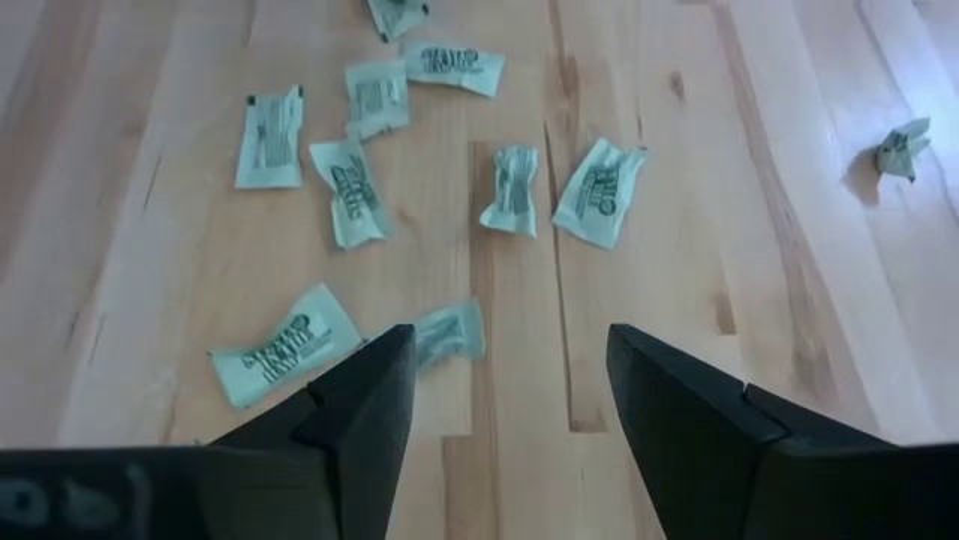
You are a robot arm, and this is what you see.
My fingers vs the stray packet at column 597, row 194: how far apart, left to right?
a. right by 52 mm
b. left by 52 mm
a. right by 52 mm
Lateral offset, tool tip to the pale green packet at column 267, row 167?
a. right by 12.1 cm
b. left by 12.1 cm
b. left by 12.1 cm
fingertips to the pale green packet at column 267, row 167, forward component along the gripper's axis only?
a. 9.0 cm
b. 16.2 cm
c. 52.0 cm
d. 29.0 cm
b. 16.2 cm
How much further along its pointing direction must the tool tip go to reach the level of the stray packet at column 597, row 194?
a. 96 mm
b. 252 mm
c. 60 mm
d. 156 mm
d. 156 mm
